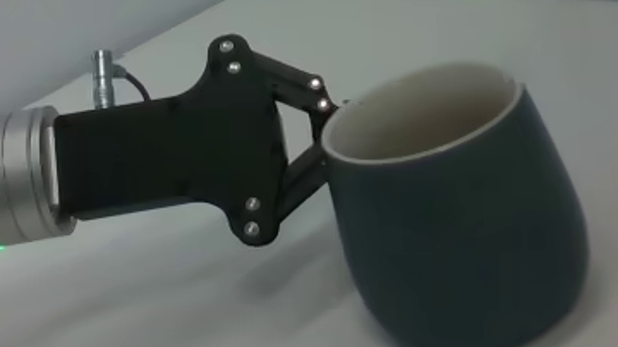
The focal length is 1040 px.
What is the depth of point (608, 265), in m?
0.421
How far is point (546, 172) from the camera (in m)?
0.391
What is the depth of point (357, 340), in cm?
43.3
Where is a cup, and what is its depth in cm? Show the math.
Location: (471, 217)
Endpoints: (348, 257), (565, 170)
Size in the image = √((565 − 348)² + (257 − 170)²) = 234 px
Physical size ≈ 9.0 cm
Depth = focal length × physical size / size in the image = 1040 × 9.0 / 234 = 40.0 cm
